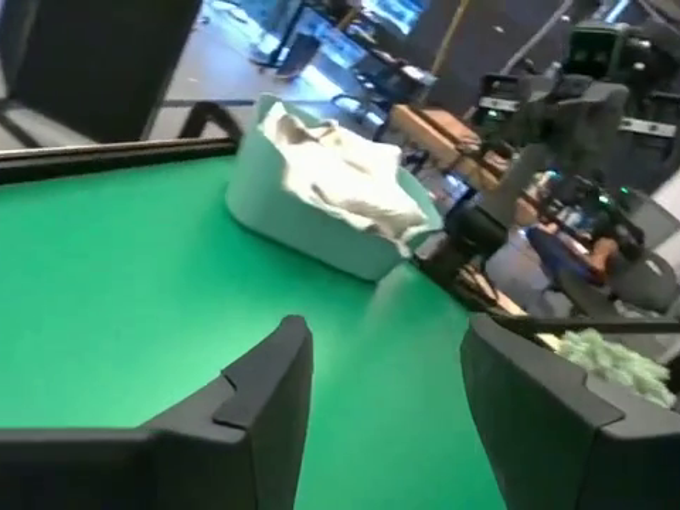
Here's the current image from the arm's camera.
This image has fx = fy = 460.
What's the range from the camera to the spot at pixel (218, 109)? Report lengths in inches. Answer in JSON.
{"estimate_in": 27.9}
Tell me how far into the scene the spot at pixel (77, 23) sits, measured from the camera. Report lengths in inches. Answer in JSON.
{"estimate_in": 66.2}
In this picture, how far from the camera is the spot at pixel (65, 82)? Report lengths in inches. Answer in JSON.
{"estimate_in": 70.5}
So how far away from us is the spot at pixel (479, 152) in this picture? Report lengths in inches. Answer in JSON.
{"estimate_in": 79.3}
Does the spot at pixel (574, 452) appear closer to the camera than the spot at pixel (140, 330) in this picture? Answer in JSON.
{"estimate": true}
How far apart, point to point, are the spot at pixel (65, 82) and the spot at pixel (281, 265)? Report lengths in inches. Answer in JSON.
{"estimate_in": 68.0}
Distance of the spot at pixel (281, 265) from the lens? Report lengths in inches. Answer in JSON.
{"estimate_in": 22.1}
